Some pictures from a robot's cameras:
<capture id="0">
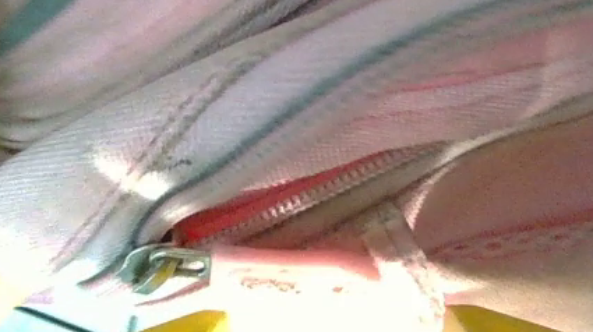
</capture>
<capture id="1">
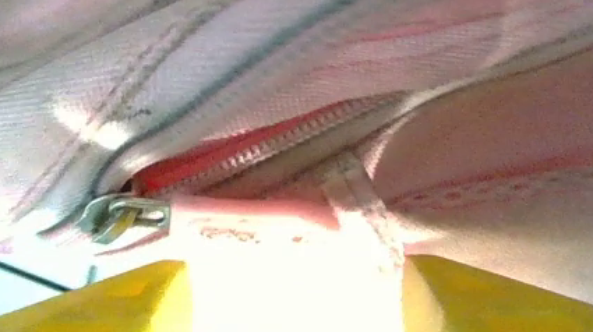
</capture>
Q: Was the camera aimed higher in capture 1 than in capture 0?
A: no
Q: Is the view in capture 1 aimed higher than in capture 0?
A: no
